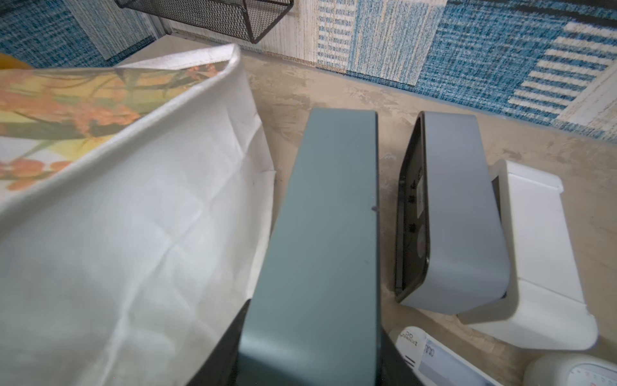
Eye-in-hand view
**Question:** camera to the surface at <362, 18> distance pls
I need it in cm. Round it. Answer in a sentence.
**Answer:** It's roughly 36 centimeters from the lens.

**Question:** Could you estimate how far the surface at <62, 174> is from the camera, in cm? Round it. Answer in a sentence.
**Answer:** I'd estimate 9 centimeters.

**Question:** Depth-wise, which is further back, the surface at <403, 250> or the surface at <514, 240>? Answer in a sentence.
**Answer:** I think the surface at <403, 250>.

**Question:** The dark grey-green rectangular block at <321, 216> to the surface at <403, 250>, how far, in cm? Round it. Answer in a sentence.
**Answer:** It's about 16 centimeters.

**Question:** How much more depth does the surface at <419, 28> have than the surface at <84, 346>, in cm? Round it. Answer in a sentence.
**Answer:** The surface at <419, 28> is farther by 24 centimeters.

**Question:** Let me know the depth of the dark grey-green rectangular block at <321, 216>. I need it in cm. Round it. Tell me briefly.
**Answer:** Close to 9 centimeters.

